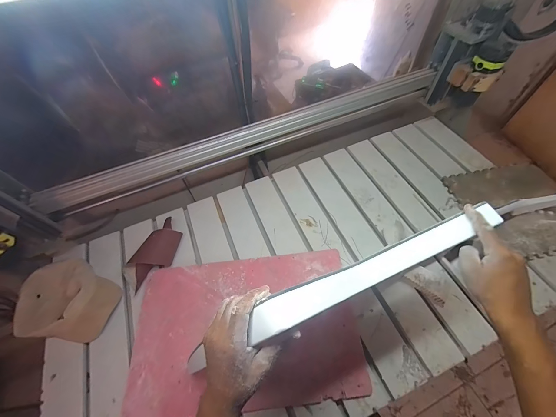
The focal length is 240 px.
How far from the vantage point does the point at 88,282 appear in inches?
24.91

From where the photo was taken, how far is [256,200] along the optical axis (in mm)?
814

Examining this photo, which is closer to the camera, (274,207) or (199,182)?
(274,207)

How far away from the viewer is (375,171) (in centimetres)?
84.9

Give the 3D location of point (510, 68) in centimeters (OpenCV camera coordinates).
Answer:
(167.8, -100.7, 174.6)

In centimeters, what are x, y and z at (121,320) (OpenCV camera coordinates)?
(-40.5, 29.0, 62.6)

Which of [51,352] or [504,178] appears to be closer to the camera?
[51,352]

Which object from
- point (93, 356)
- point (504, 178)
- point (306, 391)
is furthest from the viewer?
point (504, 178)

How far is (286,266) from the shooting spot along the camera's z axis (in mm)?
676

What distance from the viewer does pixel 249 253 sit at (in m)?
0.716

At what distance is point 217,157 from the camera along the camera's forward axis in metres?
0.693

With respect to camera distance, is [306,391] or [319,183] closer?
[306,391]

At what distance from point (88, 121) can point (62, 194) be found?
1.500ft

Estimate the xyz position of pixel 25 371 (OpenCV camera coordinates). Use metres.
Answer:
(-1.355, 0.875, 1.298)

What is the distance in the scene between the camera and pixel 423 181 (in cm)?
81.2

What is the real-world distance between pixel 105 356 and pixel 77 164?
0.731 meters

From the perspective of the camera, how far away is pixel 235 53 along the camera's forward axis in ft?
2.073

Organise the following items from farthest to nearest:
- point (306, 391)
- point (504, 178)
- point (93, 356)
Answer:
point (504, 178) > point (93, 356) > point (306, 391)

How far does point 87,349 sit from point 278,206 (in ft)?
2.037

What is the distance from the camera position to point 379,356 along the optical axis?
0.563 m

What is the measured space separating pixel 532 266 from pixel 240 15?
987 mm

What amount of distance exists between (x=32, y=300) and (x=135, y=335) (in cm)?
27.6

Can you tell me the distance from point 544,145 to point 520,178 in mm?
1461
